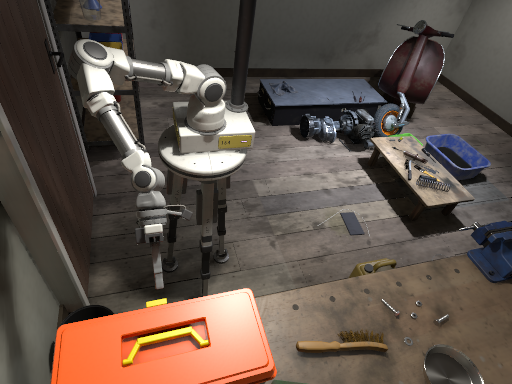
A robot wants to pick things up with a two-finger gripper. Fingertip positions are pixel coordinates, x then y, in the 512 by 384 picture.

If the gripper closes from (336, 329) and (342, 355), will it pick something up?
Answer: Yes

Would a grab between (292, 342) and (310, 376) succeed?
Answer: No

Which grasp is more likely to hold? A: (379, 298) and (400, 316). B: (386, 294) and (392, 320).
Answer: A

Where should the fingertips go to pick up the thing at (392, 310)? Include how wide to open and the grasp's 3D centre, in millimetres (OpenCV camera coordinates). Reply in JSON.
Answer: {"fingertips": [[377, 298], [401, 316]], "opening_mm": 82, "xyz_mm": [398, 344, 989]}

